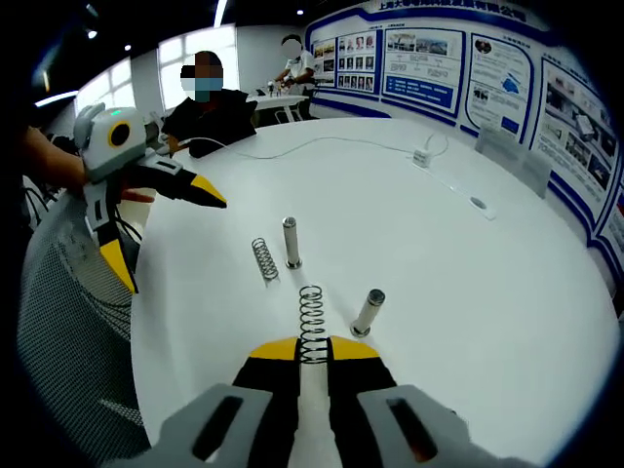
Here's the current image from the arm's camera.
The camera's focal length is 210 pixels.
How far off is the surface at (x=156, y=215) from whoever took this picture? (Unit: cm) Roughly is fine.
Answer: Somewhere near 29 cm.
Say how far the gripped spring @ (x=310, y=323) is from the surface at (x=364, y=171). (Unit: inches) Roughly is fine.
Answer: approx 12 in
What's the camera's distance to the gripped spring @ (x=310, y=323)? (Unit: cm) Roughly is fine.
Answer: Looks like 17 cm.
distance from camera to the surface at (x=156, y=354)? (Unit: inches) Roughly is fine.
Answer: It's about 5 in away.
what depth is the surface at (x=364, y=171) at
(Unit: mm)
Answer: Estimated at 380 mm.
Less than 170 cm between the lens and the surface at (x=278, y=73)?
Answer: no
